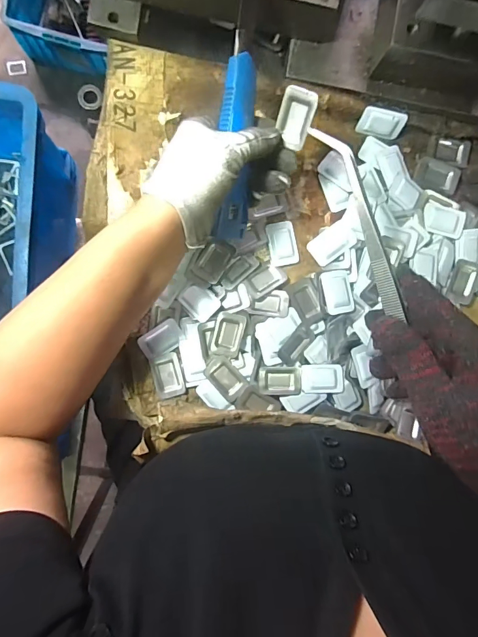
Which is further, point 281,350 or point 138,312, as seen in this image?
point 281,350

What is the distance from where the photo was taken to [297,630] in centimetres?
17.6

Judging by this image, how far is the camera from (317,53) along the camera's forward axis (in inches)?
13.66

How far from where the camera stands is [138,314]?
0.955 ft

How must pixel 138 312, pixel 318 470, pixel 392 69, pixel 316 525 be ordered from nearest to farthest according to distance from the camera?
pixel 316 525, pixel 318 470, pixel 138 312, pixel 392 69

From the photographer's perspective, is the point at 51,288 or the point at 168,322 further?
the point at 168,322

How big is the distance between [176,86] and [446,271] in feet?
0.986

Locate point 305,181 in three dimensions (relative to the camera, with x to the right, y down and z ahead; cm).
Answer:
(6.2, -12.8, 37.1)

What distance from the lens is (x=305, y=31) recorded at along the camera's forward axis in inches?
13.39

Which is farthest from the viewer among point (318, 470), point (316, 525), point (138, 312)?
point (138, 312)

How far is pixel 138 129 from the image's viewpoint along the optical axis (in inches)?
13.74

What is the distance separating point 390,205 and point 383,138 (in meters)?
0.064

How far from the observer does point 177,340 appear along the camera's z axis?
357 millimetres

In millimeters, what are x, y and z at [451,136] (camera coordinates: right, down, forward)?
(197, -169, 371)

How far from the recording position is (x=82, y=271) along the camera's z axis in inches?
10.54

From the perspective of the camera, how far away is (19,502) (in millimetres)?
220

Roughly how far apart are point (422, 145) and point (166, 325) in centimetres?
30.0

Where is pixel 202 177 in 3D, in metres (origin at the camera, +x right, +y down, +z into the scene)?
(-0.025, -0.094, 0.262)

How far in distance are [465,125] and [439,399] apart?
0.264 meters

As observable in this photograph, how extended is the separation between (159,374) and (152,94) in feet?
0.809

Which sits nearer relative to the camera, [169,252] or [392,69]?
[169,252]

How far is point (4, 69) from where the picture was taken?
3.699 feet

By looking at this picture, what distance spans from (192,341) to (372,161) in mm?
238
